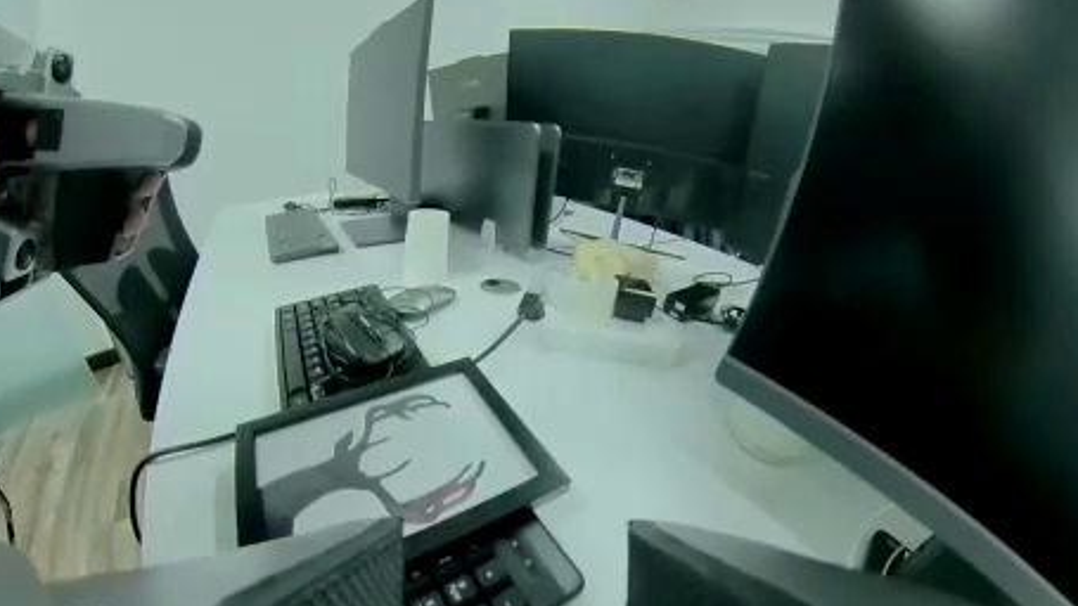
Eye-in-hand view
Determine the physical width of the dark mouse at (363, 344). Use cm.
6 cm
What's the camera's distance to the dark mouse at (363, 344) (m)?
0.31 m
